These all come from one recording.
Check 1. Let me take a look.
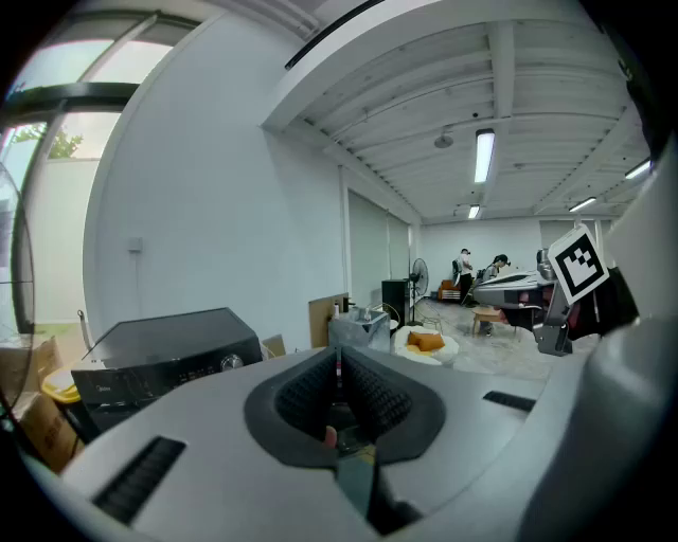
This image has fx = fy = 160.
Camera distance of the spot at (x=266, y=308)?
132cm.
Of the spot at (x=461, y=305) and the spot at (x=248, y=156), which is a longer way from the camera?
The spot at (x=461, y=305).
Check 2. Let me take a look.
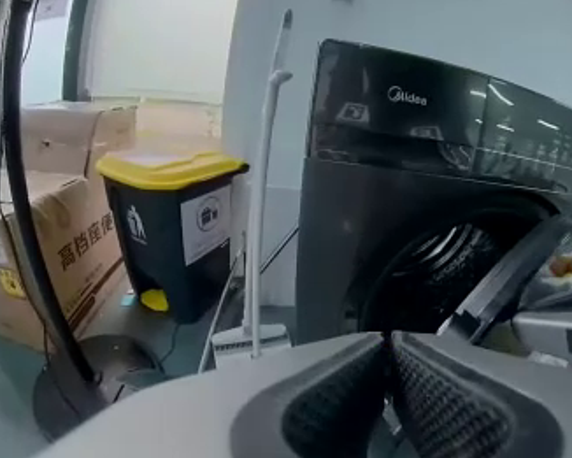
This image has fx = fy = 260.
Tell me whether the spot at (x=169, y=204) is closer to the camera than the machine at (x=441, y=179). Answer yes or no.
No.
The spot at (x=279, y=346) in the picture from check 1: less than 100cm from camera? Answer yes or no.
No.
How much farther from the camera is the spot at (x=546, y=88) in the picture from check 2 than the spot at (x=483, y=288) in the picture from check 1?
61cm.
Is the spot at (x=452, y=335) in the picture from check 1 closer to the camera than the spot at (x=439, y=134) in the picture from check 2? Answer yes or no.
No.
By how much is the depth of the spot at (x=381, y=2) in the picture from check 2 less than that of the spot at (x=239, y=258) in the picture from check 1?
36cm.
